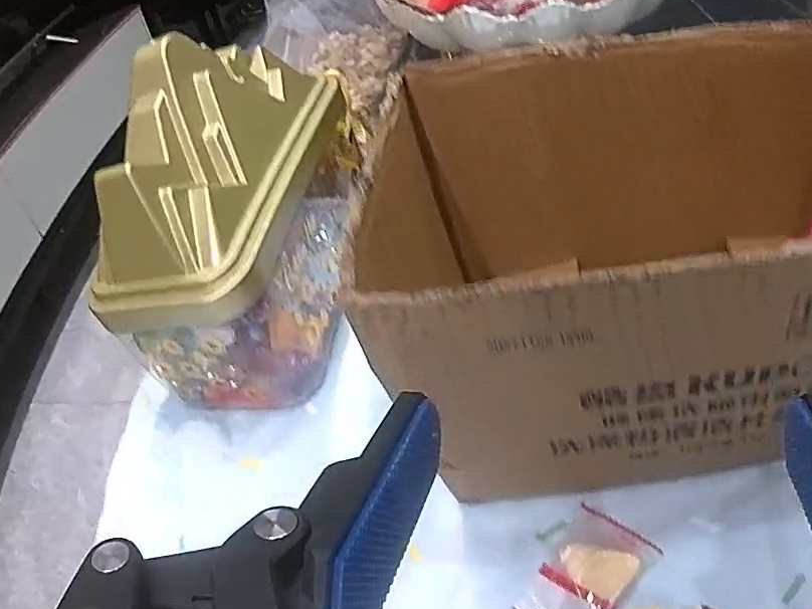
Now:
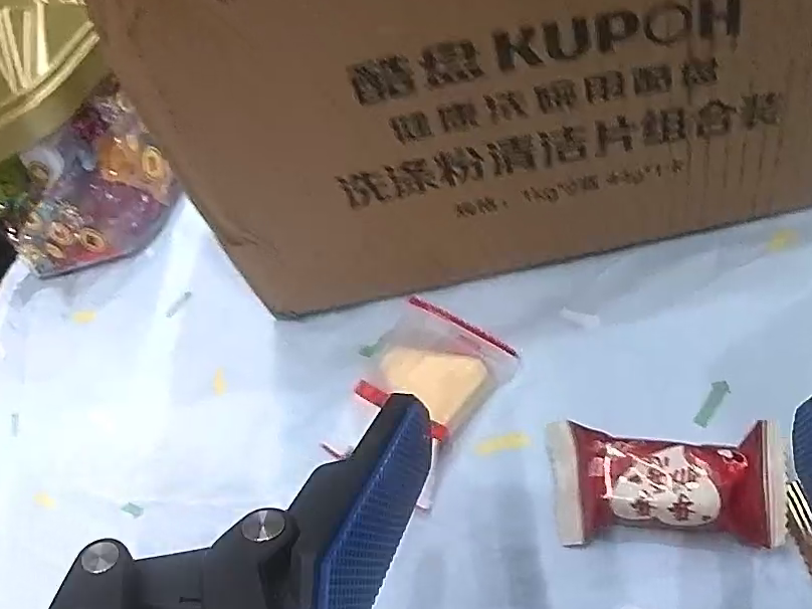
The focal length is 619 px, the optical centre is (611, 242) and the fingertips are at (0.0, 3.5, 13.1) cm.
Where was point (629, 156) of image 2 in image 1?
[758, 429]
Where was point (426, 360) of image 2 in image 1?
[596, 554]
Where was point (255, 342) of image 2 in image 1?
[448, 524]
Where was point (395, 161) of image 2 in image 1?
[596, 434]
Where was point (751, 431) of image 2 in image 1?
out of view
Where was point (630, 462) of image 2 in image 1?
out of view
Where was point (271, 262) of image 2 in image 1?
[472, 475]
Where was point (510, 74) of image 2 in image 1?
[694, 396]
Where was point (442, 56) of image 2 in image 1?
[651, 388]
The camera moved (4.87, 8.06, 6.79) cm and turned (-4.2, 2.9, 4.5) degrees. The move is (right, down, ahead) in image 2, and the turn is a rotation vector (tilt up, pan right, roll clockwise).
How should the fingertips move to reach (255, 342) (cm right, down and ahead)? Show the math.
Match in image 1: (448, 524)
Lens distortion: too large to triangulate
Depth by eye: about 20.3 cm
Right of the camera: about -13.4 cm
Down from the camera: about 3.7 cm
Offset = (right, down, depth) - fingertips = (-13.4, 3.7, 20.3) - (0.0, 3.5, 13.1) = (-13.4, 0.2, 7.2) cm
Would closing now pinch that exact spot? no
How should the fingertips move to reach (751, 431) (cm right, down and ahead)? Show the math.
Match in image 1: out of view, so can't triangulate
Depth by eye: about 16.0 cm
Right of the camera: about 3.8 cm
Down from the camera: about 5.1 cm
Offset = (right, down, depth) - fingertips = (3.8, 5.1, 16.0) - (0.0, 3.5, 13.1) = (3.8, 1.6, 2.9) cm
Would closing now pinch that exact spot? no
